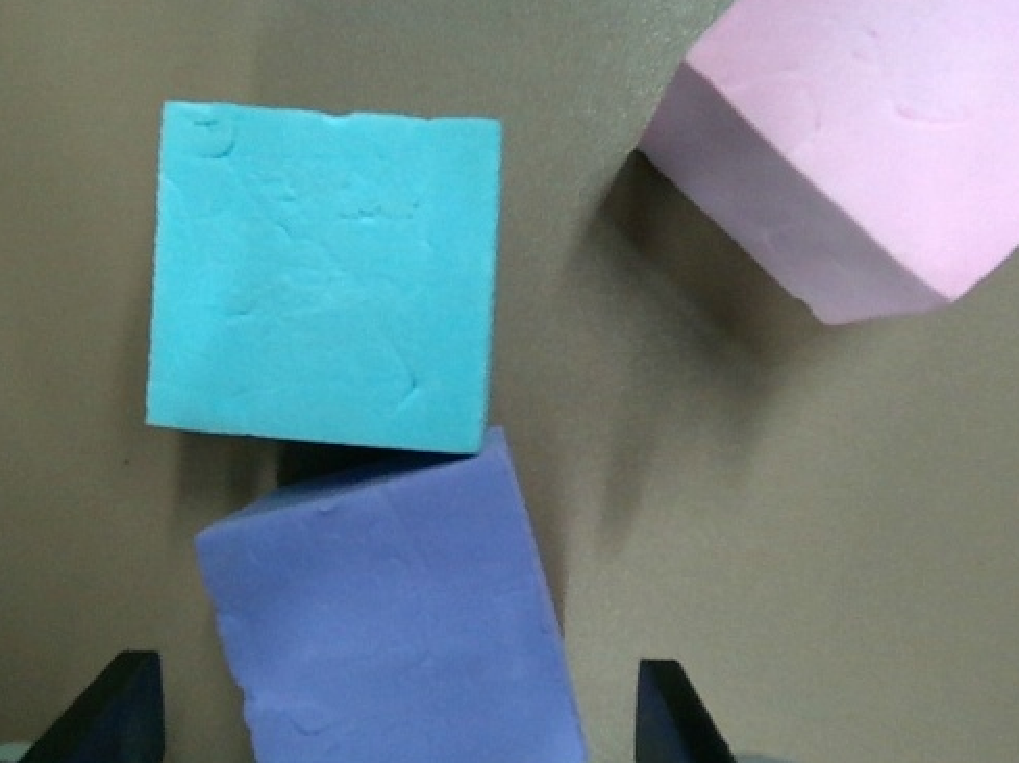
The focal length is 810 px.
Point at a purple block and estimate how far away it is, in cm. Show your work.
Pixel: (394, 647)
Edges: (237, 684), (550, 595)
Size in the image = sqrt((550 - 237)^2 + (684 - 595)^2) = 325 px
Actual size ≈ 6.0 cm
Depth = focal length * actual size / size in the image = 810 * 6.0 / 325 = 15.0 cm
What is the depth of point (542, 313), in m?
0.200
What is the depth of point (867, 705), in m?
0.199
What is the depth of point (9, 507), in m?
0.211
